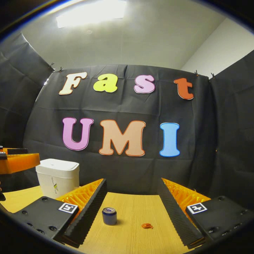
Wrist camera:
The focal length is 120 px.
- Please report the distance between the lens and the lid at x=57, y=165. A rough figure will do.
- Approximately 48 cm
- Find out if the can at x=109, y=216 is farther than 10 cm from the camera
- Yep
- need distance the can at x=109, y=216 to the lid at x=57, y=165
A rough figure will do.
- Approximately 37 cm
